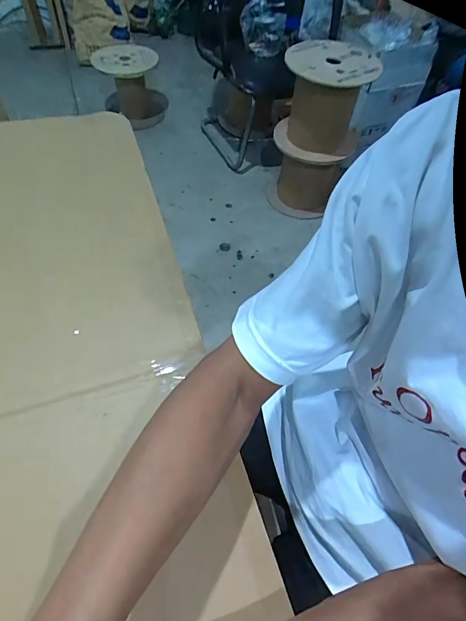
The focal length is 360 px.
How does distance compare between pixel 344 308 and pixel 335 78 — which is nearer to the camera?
pixel 344 308

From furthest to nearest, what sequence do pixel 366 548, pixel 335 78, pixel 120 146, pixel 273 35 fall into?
pixel 273 35 → pixel 335 78 → pixel 120 146 → pixel 366 548

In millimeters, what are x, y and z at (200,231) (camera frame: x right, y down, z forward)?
(-155, -371, 1708)

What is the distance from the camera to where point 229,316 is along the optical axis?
1.469 metres

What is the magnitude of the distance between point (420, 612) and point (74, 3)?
2824mm

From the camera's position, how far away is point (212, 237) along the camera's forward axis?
67.32 inches

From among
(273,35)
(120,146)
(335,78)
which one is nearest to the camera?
(120,146)

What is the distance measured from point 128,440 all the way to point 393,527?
31.2cm

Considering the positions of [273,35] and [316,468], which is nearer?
[316,468]

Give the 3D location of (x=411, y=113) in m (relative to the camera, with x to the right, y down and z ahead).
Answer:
(0.123, -0.135, 0.249)

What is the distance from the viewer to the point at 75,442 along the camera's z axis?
417 mm

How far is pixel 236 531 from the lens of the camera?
384 millimetres

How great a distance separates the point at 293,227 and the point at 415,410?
1.583 metres

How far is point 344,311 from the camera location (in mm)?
269

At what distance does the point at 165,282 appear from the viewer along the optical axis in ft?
1.806

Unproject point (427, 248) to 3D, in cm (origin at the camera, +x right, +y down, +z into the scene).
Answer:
(12.7, -4.1, 23.8)

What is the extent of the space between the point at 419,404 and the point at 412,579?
0.164m

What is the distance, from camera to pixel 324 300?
269 mm

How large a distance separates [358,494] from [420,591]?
0.111 metres

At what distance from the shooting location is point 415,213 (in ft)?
0.768

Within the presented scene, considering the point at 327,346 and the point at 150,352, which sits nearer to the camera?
the point at 327,346

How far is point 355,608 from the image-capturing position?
29.8 cm

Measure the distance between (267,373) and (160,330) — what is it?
24.4 cm
